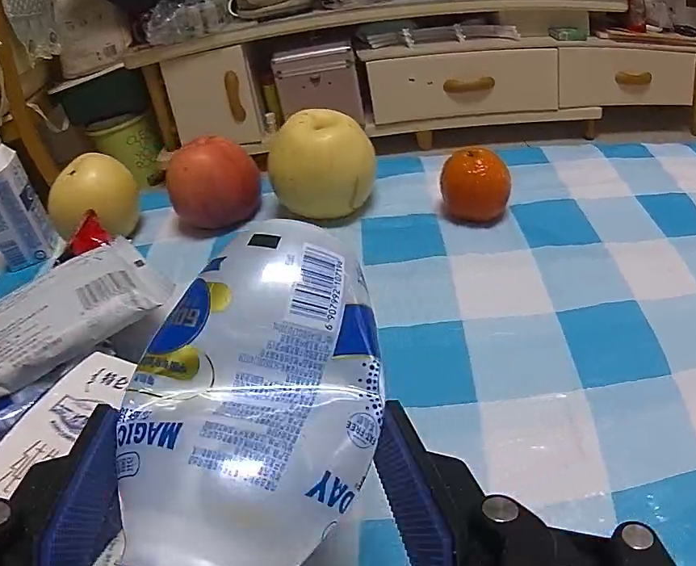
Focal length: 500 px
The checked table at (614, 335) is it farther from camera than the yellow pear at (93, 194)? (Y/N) N
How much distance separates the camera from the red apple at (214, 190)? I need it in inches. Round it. 14
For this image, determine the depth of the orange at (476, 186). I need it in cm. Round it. 32
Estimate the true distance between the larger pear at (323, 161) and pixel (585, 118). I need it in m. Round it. 1.34
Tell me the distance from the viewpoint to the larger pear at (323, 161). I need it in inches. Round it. 13
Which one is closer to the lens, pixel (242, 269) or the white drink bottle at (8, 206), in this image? pixel (242, 269)
